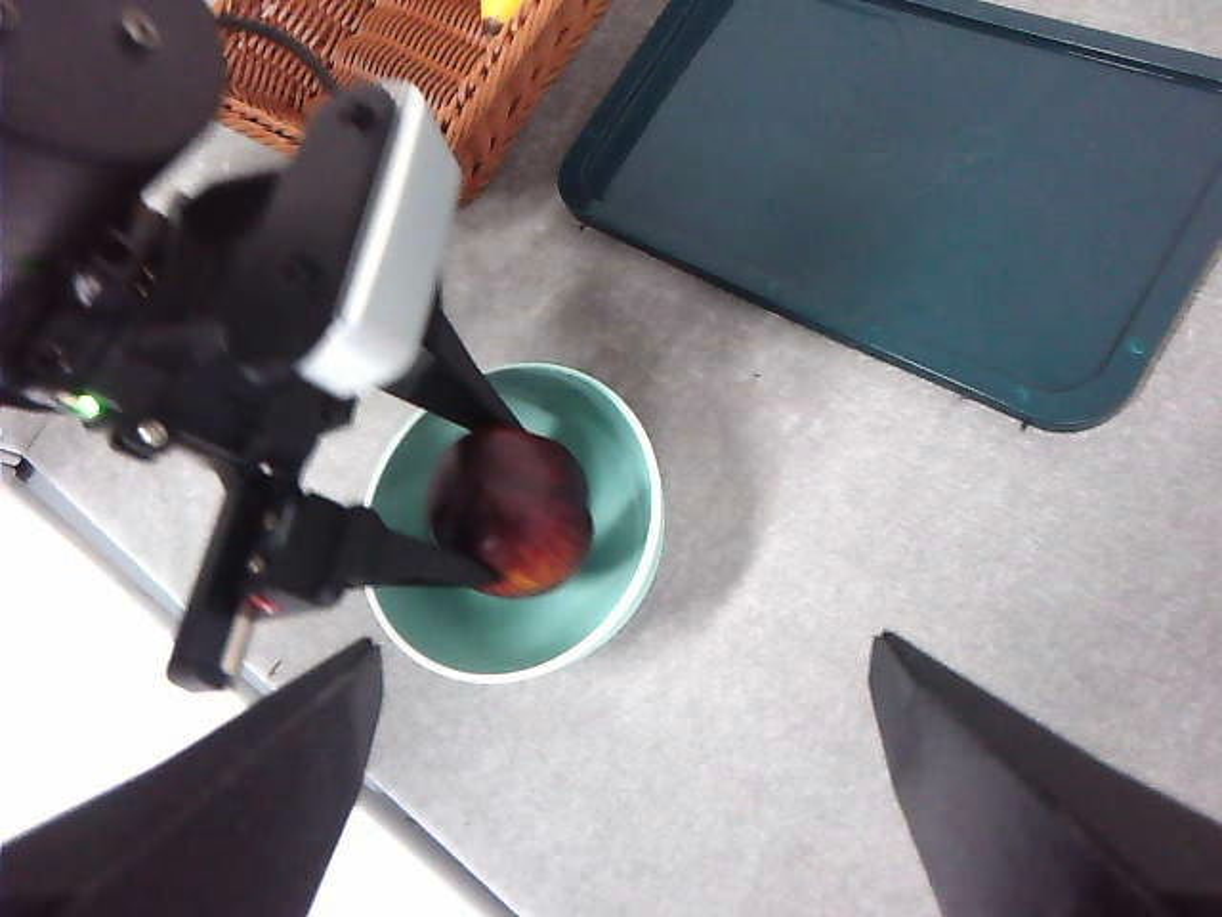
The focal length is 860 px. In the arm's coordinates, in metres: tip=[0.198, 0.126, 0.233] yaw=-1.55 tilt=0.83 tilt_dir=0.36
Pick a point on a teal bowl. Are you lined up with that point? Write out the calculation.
Teal bowl: pixel (468, 635)
Spot straight below the gripper: (828, 759)
Offset right in the picture ~ -0.125 m
Offset up in the picture ~ 0.044 m
Picture right, in the arm's axes = (cos(yaw), sin(yaw)) = (cos(-1.55), sin(-1.55)) = (0.021, -1.000)
Picture up, in the arm's axes = (-sin(yaw), cos(yaw)) = (1.000, 0.021)
Move = offset right * picture right + offset up * picture up = -0.125 * (0.021, -1.000) + 0.044 * (1.000, 0.021) = (0.041, 0.126) m
Target = tip + move = (0.198, 0.126) + (0.041, 0.126) = (0.239, 0.252) m
Distance to move = sqrt(0.041**2 + 0.126**2) = 0.133 m
Lined up (within 0.02 m)? 0.133 >= 0.02, so no
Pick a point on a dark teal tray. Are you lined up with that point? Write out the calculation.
Dark teal tray: pixel (969, 190)
Spot straight below the gripper: (828, 759)
Offset right in the picture ~ 0.076 m
Offset up in the picture ~ 0.219 m
Picture right, in the arm's axes = (cos(yaw), sin(yaw)) = (cos(-1.55), sin(-1.55)) = (0.021, -1.000)
Picture up, in the arm's axes = (-sin(yaw), cos(yaw)) = (1.000, 0.021)
Move = offset right * picture right + offset up * picture up = 0.076 * (0.021, -1.000) + 0.219 * (1.000, 0.021) = (0.221, -0.071) m
Target = tip + move = (0.198, 0.126) + (0.221, -0.071) = (0.419, 0.055) m
Distance to move = sqrt(0.221**2 + (-0.071)**2) = 0.232 m
Lined up (within 0.02 m)? 0.232 >= 0.02, so no
